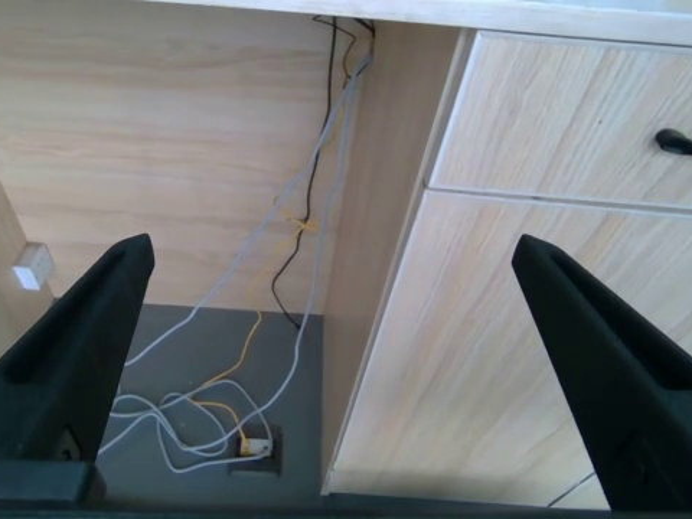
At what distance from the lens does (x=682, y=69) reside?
0.329 metres

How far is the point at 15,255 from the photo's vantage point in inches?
40.66

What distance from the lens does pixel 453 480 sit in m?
0.848

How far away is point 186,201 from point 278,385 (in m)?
0.475

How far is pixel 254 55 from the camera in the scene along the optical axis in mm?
815

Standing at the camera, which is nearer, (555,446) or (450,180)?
(450,180)

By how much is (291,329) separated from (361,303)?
24.60 inches

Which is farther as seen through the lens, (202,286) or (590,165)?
(202,286)

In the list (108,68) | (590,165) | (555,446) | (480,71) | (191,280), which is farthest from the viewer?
(191,280)

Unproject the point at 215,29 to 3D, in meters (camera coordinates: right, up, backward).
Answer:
(-0.212, 0.373, -0.786)

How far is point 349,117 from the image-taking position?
885 mm

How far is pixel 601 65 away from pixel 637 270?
0.701ft

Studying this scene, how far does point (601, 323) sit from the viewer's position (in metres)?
0.103

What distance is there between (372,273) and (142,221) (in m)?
0.700

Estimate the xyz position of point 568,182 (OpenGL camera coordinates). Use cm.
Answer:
(16.9, 5.8, -39.0)

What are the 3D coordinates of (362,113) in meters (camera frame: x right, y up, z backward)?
(0.026, 0.235, -0.802)

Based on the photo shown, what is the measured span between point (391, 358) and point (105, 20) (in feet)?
2.299

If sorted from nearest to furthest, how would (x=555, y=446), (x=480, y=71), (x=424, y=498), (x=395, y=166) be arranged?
(x=480, y=71)
(x=395, y=166)
(x=555, y=446)
(x=424, y=498)

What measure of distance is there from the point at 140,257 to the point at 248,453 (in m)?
1.021

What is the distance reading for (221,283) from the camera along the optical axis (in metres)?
1.205

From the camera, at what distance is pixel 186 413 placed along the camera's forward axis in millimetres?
1077

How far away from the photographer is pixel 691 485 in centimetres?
7.9

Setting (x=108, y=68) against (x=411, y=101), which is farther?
(x=108, y=68)
